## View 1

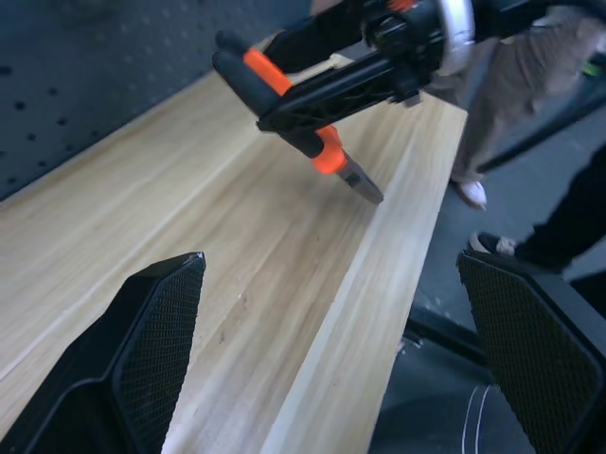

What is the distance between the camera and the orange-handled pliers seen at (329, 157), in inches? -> 9.9 inches
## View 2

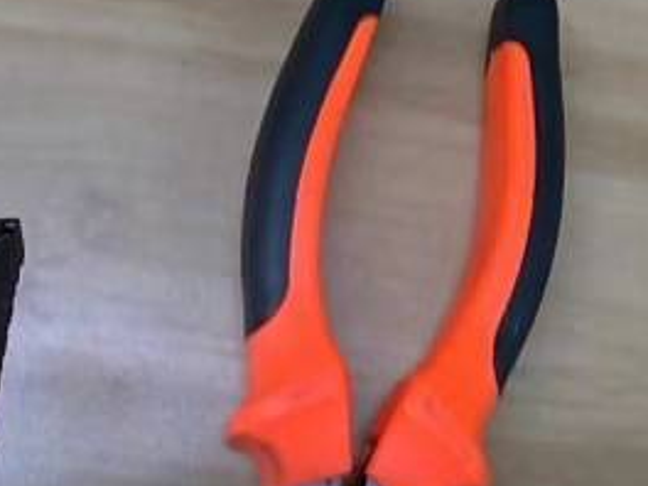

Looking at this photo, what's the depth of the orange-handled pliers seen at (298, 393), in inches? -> 6.5 inches
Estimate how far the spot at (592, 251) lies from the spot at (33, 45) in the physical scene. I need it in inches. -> 4.8 inches
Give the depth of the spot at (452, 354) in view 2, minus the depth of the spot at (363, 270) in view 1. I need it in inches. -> -4.5 inches
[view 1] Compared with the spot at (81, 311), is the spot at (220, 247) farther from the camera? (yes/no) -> yes
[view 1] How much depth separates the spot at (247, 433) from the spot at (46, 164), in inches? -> 3.0 inches
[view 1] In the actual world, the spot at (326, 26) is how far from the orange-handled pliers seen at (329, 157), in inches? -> 3.3 inches
